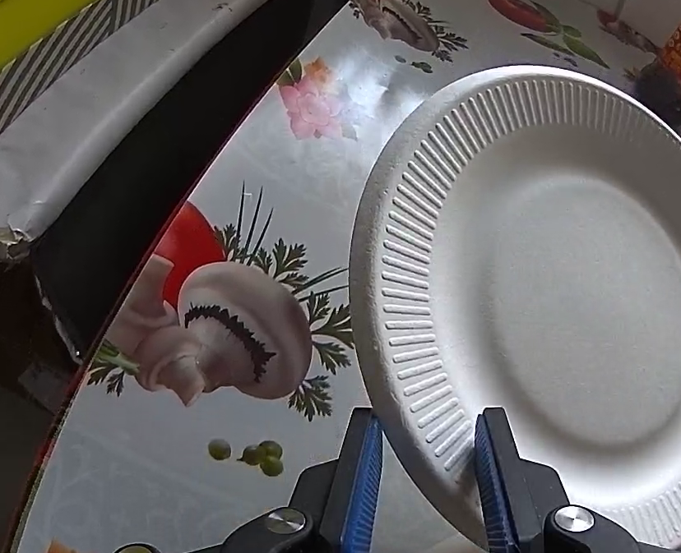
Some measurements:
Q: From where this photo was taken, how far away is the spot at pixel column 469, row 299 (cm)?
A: 13.7 cm
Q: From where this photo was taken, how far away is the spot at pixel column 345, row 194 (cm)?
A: 22.8 cm
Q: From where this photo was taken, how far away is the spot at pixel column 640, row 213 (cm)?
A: 16.4 cm
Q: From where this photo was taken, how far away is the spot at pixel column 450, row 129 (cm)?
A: 14.1 cm
